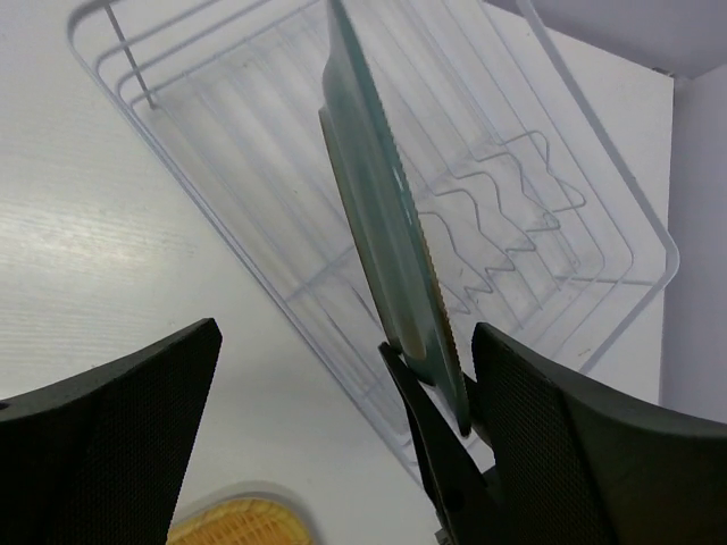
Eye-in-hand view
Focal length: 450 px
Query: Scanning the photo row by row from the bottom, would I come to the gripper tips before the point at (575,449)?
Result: No.
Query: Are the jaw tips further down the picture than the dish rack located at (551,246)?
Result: Yes.
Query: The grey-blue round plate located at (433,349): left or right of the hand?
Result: Right.
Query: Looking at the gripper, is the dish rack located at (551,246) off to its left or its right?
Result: Right.
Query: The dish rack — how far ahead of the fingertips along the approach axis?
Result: About 24.6 cm.
